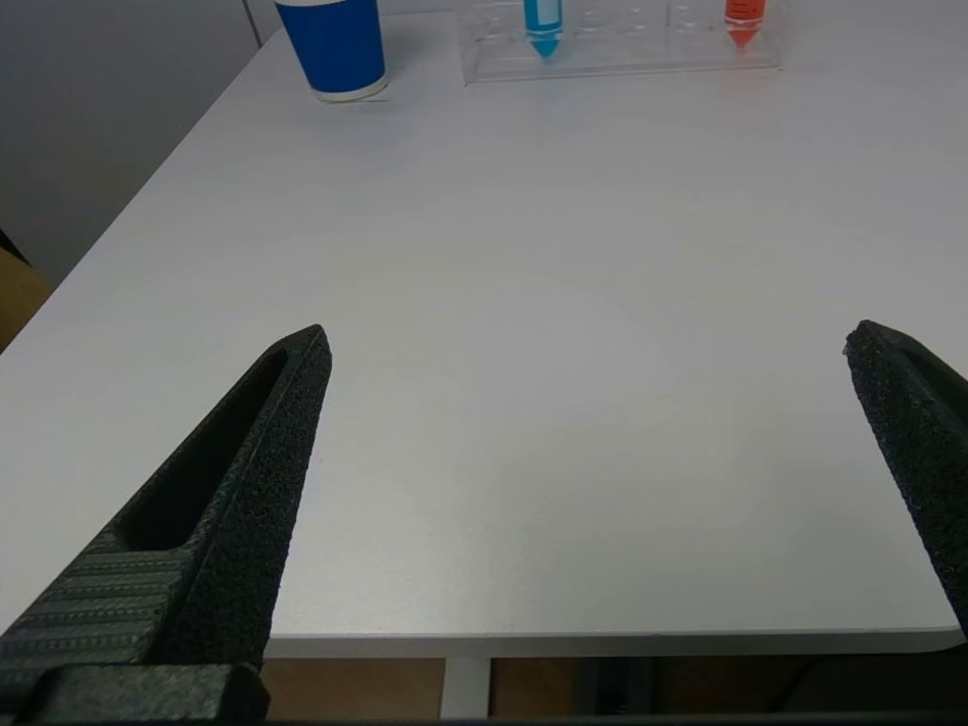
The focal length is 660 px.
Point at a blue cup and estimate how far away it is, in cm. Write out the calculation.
Location: (340, 80)
Endpoints: (297, 52), (382, 43)
Size in the image = √((382 − 297)² + (52 − 43)²) = 85 px
Actual size ≈ 6.2 cm
Depth = focal length × actual size ÷ size in the image = 660 × 6.2 ÷ 85 = 48.1 cm
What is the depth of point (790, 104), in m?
0.457
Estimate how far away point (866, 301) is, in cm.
31.6
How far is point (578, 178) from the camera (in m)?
0.409
